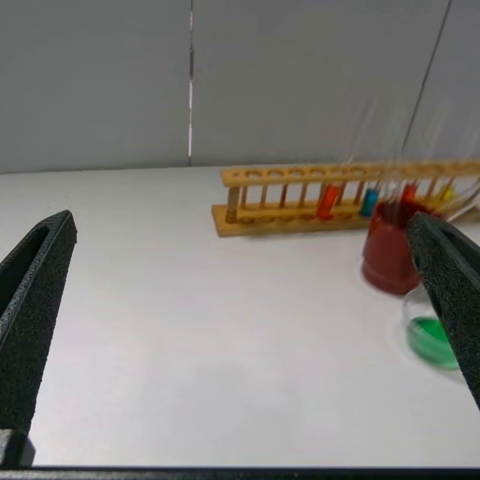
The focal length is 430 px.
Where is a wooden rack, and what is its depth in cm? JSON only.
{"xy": [283, 214], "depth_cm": 61.5}
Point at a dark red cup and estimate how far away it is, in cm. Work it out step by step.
Location: (389, 272)
Endpoints: (387, 291), (403, 200)
Size in the image = sqrt((403 - 387)**2 + (291 - 200)**2) = 92 px
Actual size ~ 10.9 cm
Depth = focal length * actual size / size in the image = 430 * 10.9 / 92 = 50.9 cm
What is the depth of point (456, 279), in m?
0.101
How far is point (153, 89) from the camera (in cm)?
69.1
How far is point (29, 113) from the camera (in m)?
0.684
